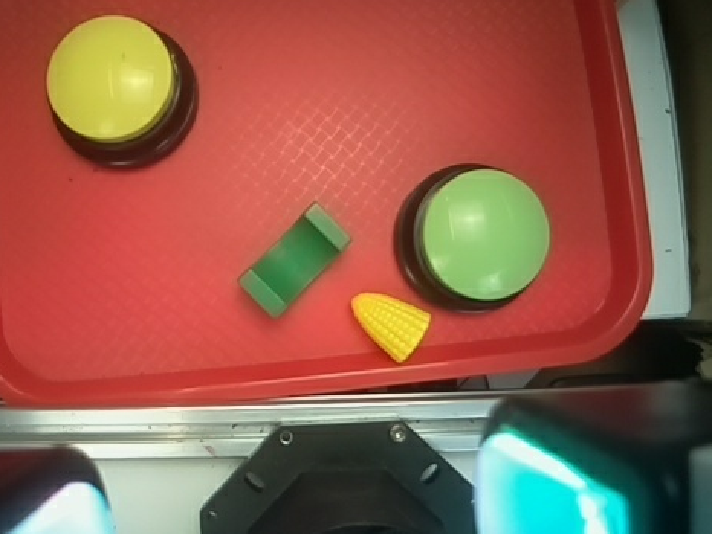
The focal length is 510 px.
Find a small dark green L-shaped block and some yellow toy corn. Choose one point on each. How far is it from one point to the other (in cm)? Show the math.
Small dark green L-shaped block: at (294, 260), depth ≈ 28.6 cm
Yellow toy corn: at (391, 325), depth ≈ 28.0 cm
Gap across the image ≈ 6.6 cm
Depth gap = 28.6 - 28.0 = 0.6 cm
Distance = sqrt(gap across the image^2 + depth gap^2) = sqrt(6.6^2 + 0.6^2) = 6.6 cm
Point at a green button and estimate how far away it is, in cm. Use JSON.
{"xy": [486, 235], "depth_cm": 26.9}
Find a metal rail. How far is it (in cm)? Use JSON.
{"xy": [295, 418], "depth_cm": 28.3}
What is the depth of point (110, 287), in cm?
29.7
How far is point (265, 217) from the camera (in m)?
0.301
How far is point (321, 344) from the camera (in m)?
0.299
